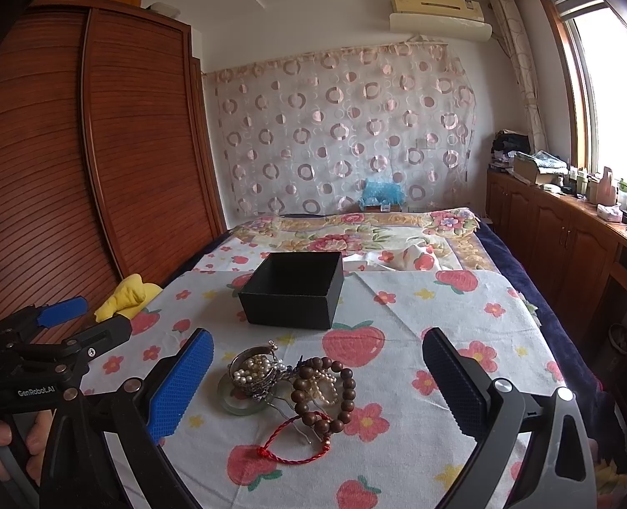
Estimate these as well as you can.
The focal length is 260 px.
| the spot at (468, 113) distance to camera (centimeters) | 161 |
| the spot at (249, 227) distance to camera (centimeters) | 149 |
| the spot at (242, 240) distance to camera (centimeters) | 132 |
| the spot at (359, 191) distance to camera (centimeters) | 216 |
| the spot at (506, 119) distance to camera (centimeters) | 153 |
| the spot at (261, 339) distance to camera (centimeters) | 34 |
